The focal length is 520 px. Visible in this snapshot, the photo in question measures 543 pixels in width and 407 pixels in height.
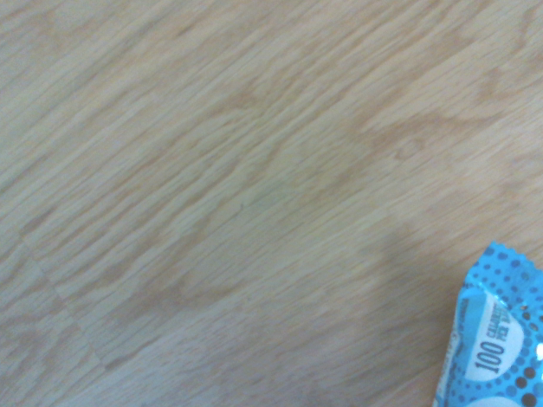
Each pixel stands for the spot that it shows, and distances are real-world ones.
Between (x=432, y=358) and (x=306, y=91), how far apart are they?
0.088 m

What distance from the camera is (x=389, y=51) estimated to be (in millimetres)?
159

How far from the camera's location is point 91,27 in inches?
6.30

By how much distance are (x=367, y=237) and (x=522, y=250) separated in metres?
0.045

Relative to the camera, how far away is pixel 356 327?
0.156 m

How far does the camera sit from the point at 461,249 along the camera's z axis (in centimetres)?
15.6

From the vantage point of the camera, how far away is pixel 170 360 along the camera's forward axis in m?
0.156

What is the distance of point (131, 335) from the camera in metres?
0.156

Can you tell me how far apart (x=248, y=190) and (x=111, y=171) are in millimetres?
41

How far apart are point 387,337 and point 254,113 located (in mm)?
78

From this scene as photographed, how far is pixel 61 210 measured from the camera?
15.8cm

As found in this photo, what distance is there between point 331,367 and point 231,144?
73mm

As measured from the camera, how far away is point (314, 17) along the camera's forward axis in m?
0.160

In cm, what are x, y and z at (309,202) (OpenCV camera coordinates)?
(1.1, 0.0, 15.7)

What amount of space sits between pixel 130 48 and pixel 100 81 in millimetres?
13

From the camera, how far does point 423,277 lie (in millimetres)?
157

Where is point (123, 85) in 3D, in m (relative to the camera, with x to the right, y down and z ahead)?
(-0.045, -0.036, 0.159)

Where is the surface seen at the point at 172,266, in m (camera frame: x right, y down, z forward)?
(-0.030, 0.019, 0.157)
